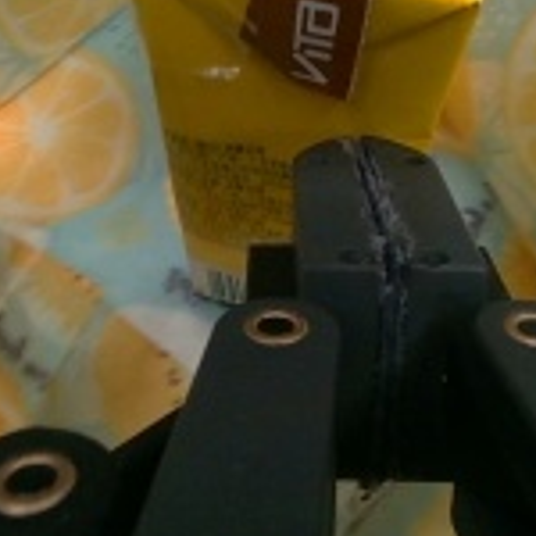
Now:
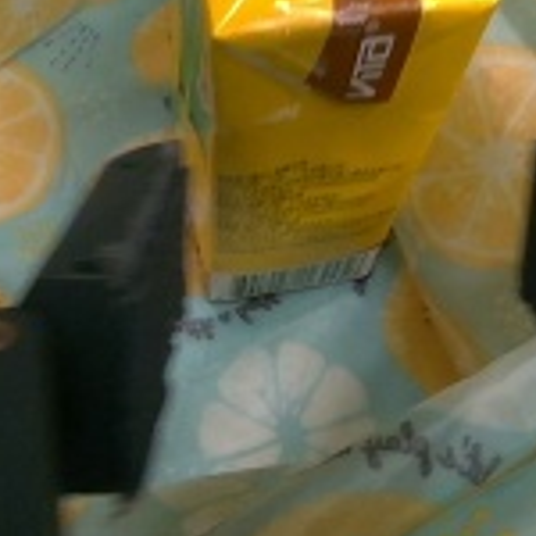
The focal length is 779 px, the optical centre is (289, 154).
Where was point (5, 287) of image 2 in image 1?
[96, 277]
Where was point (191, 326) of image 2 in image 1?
hidden
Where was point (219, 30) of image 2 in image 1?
moved
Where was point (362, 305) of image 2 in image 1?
hidden
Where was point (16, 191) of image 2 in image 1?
[94, 179]
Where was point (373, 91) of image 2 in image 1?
moved
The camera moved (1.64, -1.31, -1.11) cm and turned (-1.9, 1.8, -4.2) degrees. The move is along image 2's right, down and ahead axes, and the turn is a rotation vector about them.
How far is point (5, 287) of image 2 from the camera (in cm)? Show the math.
In image 1: (96, 277)
Lens distortion: small
Corrected for the turn = (96, 277) rotated by (1.9, -1.8, 4.2) degrees = (63, 236)
Shift in x = 63 - 5 = 58 px
Pixels from centre = 63 - 289 = -226 px
Depth = (focal length * move right - pixels from centre * move ahead) / shift = (779 * 1.64 - (-226) * (-1.11)) / 58 = (1277.56 - 250.86) / 58 = 1026.7 / 58 = 17.7 cm
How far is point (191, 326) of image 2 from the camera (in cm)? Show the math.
In image 1: hidden, so can't triangulate
Depth: about 18.6 cm
